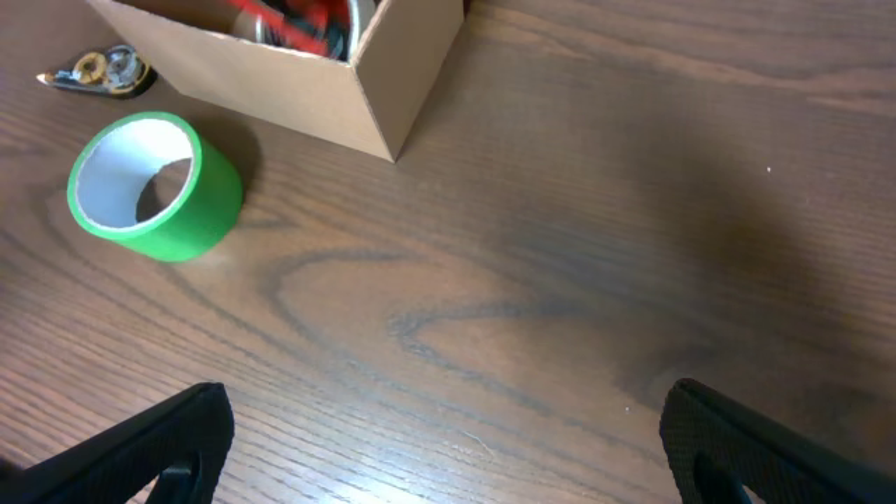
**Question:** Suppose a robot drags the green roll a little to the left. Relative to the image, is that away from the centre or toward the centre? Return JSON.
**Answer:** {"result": "away from the centre"}

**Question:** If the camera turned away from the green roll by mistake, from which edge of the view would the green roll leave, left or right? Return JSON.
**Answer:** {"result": "left"}

